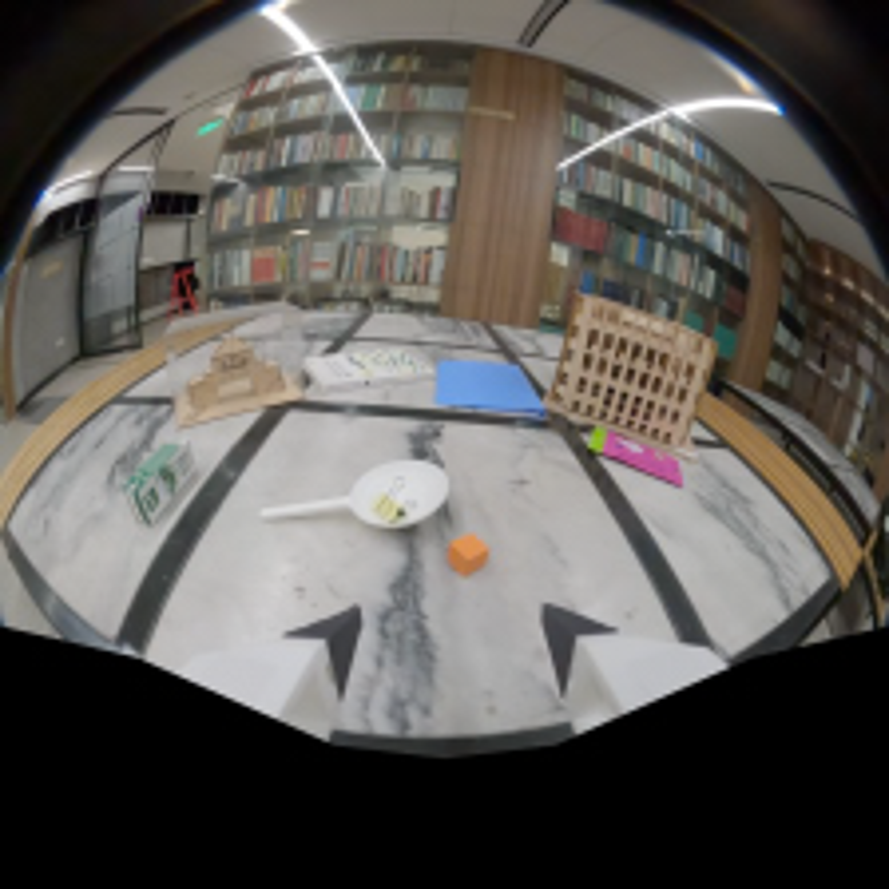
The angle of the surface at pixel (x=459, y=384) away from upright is 87 deg.
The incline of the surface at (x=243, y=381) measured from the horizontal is 85 deg.
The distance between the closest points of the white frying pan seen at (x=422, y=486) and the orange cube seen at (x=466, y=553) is 44 mm.
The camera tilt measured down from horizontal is 29 deg.
